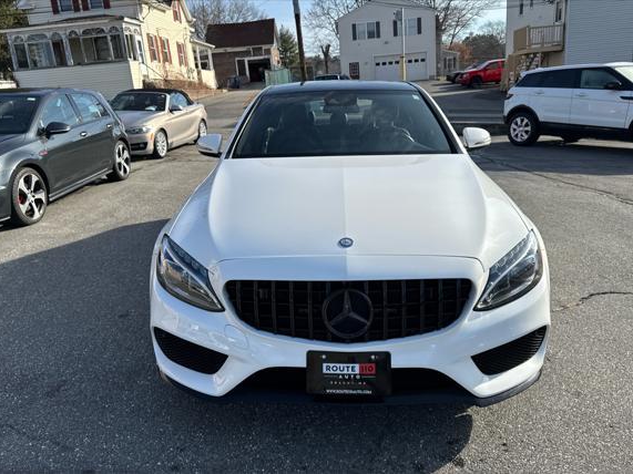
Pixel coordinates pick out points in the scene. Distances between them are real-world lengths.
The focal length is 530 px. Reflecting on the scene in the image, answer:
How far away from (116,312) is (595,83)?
11.0 meters

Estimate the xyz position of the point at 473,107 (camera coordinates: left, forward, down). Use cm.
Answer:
(-663, 2216, -544)

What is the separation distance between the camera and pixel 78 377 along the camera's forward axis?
316cm

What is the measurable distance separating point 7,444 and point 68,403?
1.19ft

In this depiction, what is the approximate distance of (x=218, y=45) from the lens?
60.0m

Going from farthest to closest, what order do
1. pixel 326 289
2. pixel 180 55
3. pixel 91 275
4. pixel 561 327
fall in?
pixel 180 55
pixel 91 275
pixel 561 327
pixel 326 289

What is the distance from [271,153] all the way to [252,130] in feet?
1.32

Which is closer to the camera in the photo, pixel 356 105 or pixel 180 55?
pixel 356 105

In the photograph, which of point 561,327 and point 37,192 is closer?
point 561,327

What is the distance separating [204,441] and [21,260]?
367cm

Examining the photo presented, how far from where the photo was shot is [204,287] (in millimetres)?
2380

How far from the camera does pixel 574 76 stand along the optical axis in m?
11.5

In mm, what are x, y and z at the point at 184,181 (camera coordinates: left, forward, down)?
(2283, 9074, -968)

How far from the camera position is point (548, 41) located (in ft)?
92.2

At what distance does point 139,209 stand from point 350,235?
5.37 m

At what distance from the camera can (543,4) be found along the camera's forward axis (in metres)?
32.2

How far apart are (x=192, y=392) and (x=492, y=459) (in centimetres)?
143

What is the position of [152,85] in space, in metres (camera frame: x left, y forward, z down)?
(10.00, 31.95, -9.22)

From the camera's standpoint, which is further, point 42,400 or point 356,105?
point 356,105

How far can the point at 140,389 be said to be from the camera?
301cm

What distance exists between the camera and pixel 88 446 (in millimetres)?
2564

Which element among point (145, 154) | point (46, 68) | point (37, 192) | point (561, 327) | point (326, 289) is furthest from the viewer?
point (46, 68)

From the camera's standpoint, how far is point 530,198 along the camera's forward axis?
7.34m
